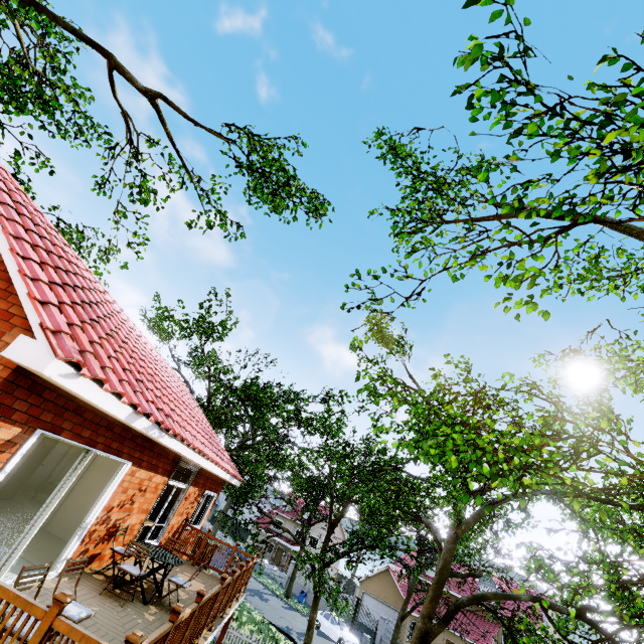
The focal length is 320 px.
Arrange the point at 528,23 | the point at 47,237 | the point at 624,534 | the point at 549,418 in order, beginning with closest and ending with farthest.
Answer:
the point at 528,23, the point at 549,418, the point at 47,237, the point at 624,534

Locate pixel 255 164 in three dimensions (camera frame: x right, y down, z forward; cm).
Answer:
(-220, -518, 1059)

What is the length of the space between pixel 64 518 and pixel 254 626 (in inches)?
785

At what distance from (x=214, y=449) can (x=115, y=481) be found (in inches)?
220

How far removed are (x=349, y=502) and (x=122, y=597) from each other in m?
16.8

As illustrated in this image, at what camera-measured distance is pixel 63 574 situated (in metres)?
4.20

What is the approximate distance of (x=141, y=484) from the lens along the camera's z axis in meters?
7.85

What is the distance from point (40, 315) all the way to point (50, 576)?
5173mm

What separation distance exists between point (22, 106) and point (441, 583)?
18.6m

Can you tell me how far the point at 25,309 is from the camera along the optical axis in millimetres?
4109

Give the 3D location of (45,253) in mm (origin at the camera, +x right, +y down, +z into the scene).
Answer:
(-4862, -1213, 5668)

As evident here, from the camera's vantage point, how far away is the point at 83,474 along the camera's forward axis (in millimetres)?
8695

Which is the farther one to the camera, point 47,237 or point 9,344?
point 47,237

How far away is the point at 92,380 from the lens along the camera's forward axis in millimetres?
4473

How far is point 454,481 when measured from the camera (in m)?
4.21

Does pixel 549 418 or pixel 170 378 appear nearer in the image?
pixel 549 418

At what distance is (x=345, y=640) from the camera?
24797 mm

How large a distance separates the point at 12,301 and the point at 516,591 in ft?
38.0

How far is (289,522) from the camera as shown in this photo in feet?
154

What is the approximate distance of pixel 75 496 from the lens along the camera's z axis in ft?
27.7

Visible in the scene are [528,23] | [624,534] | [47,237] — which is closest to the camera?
[528,23]

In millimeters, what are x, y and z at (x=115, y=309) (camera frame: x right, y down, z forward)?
(-6031, -367, 9391)

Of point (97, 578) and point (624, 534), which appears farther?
point (624, 534)
